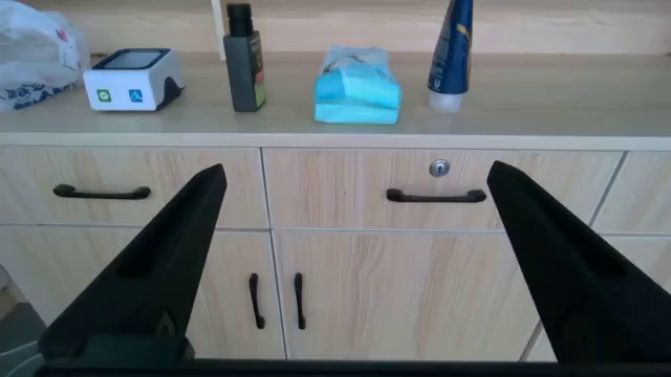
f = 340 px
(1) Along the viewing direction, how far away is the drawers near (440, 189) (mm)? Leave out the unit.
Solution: 422
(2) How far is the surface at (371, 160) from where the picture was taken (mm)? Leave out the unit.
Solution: 402
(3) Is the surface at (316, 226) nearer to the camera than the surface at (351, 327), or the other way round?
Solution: surface at (316, 226)
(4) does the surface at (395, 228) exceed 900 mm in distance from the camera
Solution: nope
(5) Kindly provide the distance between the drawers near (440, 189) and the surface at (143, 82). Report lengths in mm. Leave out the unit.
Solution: 416
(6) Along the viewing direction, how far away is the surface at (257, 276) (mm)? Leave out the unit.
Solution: 493
